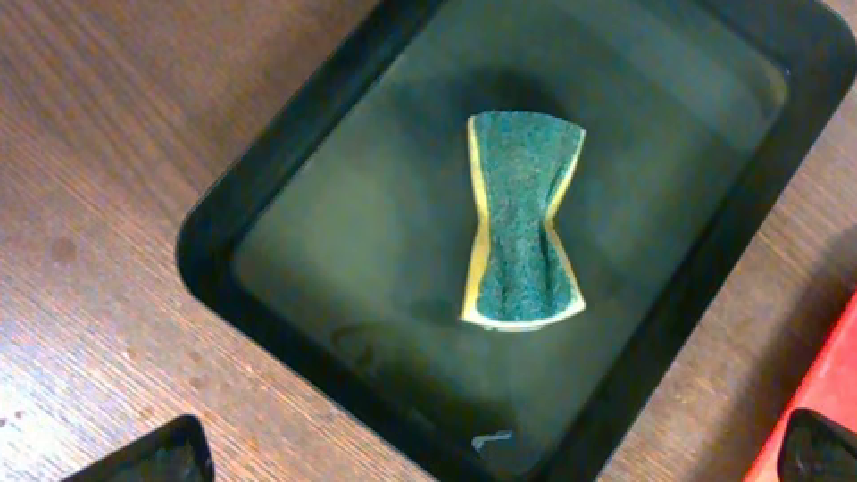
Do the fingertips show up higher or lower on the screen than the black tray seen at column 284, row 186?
Lower.
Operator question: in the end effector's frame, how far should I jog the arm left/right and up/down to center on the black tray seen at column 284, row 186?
Left by 0.098 m / down by 0.021 m.
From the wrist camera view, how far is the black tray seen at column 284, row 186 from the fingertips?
0.203 m.
